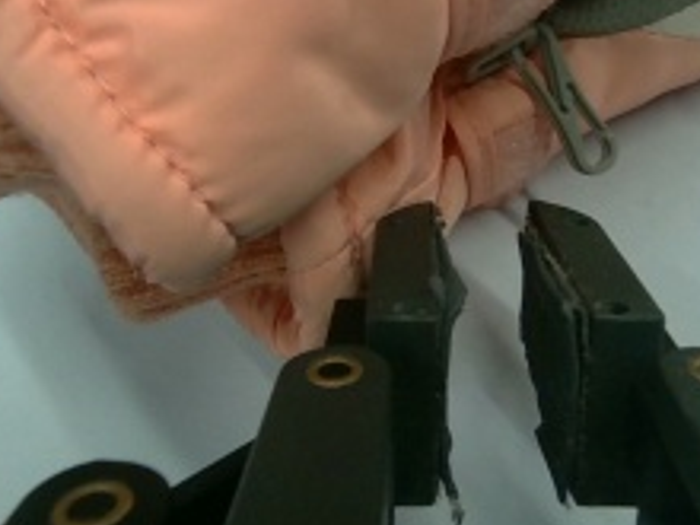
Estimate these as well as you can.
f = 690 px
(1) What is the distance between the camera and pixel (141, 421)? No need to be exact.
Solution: ~136 millimeters
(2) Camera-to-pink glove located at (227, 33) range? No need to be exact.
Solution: ~81 millimeters
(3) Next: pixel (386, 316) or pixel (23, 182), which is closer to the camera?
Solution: pixel (386, 316)
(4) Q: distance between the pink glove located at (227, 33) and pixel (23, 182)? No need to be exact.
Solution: ~37 millimeters
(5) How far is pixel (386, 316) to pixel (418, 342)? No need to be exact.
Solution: ~4 millimeters
